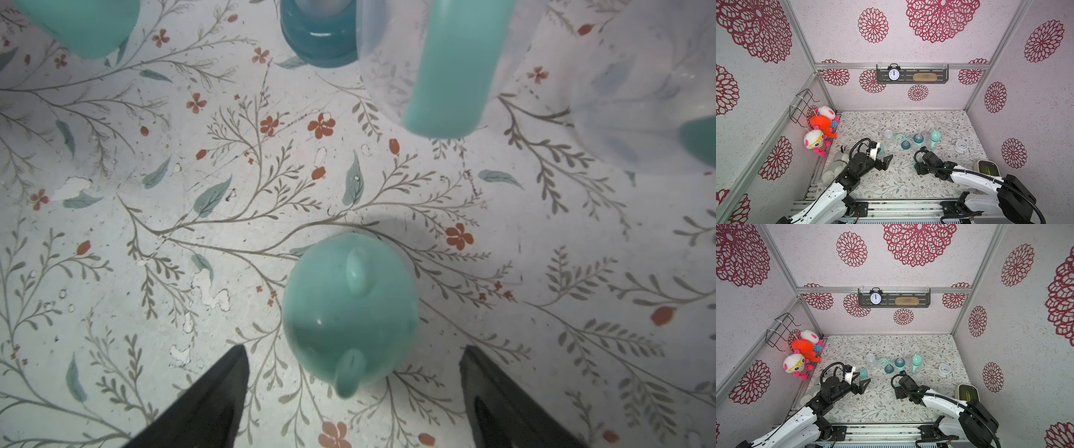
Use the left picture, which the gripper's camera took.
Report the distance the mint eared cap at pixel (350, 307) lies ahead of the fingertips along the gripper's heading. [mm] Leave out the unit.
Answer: 8
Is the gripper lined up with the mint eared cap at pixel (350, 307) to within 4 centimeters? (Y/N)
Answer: Y.
